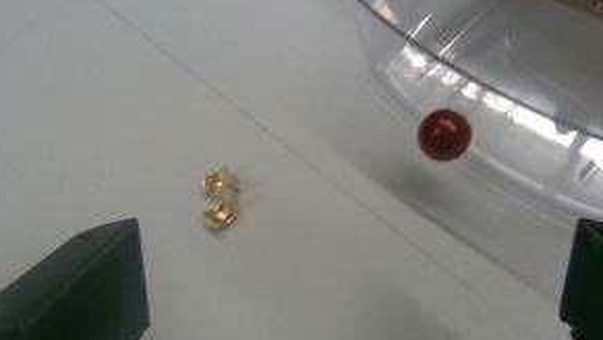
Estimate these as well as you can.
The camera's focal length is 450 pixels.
the red ball located at (446, 129), width
In cm, please.
=> 1.6 cm
Estimate depth: the red ball located at (446, 129).
Options: 9.3 cm | 14.3 cm | 22.2 cm | 6.0 cm
=> 14.3 cm
